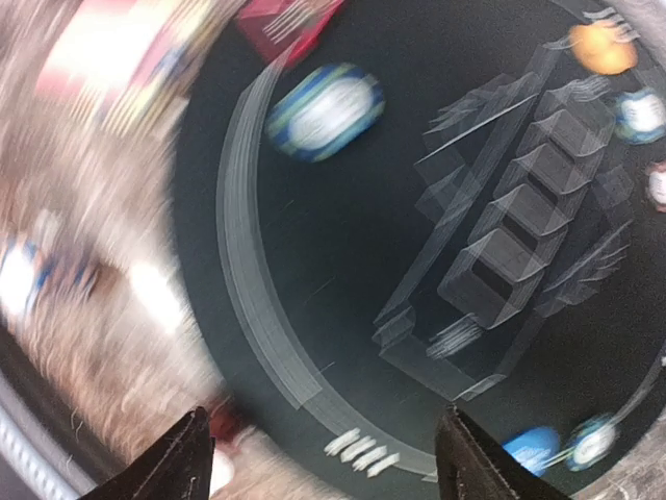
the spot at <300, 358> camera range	19.8 cm
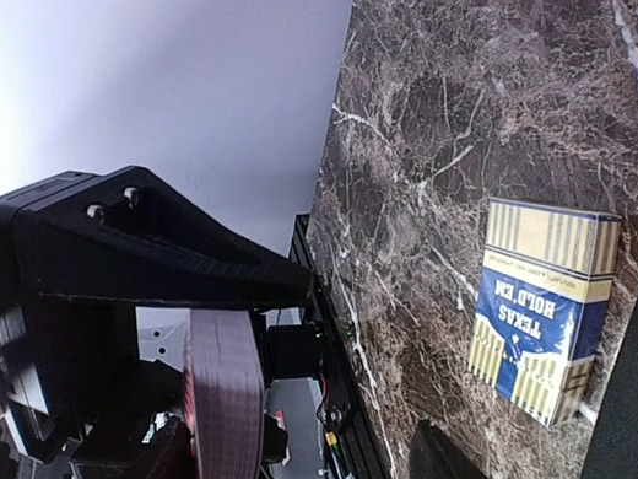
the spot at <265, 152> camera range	53.6 cm
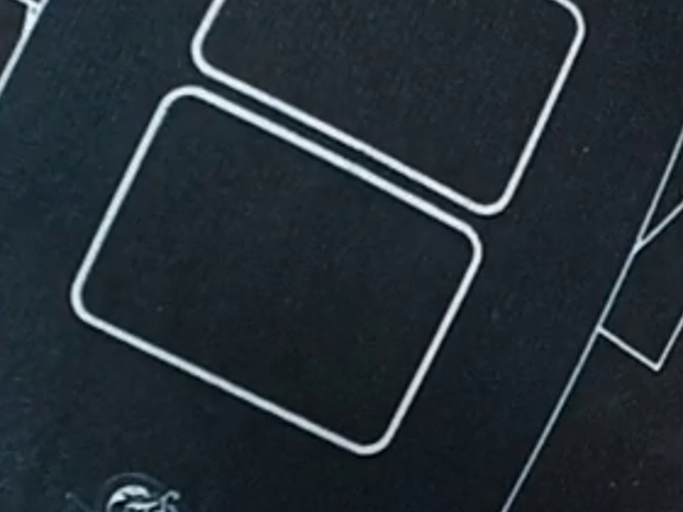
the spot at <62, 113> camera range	10.2 cm
